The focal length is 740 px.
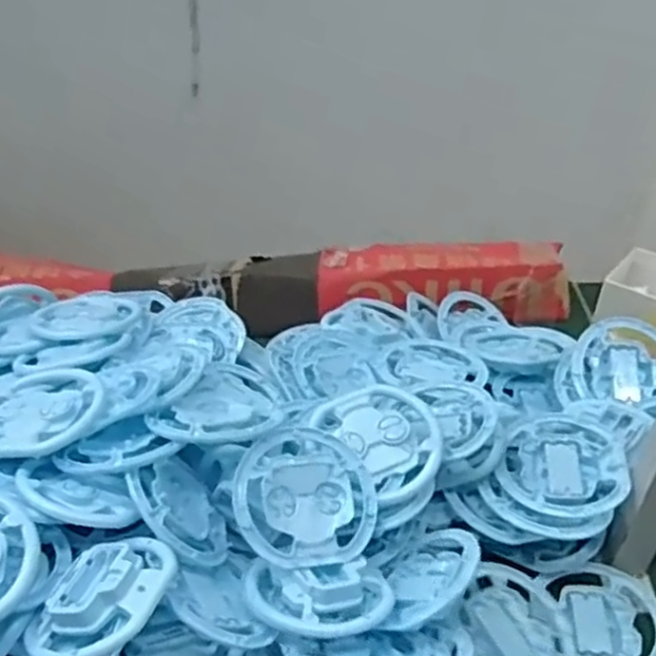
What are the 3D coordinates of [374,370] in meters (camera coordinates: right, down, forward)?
(0.042, 0.045, 0.724)

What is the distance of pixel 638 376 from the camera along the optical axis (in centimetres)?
72.4

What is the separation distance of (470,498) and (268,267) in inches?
16.26

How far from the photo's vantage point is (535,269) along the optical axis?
0.878 meters

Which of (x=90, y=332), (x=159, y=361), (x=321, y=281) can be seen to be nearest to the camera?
(x=159, y=361)

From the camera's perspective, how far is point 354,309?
0.837 m

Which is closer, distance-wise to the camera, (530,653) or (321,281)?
(530,653)

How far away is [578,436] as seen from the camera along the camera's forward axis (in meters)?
0.635

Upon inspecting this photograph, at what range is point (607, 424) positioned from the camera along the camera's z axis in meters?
0.649

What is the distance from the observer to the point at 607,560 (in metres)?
0.631

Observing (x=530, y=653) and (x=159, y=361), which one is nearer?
(x=530, y=653)

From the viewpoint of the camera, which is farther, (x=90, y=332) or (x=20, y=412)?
(x=90, y=332)

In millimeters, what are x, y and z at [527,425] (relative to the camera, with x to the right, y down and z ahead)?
(167, 87, 643)

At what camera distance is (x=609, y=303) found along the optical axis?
0.903 metres

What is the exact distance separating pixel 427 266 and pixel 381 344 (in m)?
0.145

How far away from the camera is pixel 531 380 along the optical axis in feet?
2.533

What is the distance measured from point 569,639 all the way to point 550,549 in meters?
0.082

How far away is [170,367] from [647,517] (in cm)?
39.6

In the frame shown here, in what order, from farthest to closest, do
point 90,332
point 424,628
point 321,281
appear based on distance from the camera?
1. point 321,281
2. point 90,332
3. point 424,628

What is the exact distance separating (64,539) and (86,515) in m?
0.034

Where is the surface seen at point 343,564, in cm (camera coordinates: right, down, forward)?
(1.0, 16.6, 50.2)

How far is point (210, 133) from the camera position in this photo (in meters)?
1.652

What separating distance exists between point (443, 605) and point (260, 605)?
12.3 cm
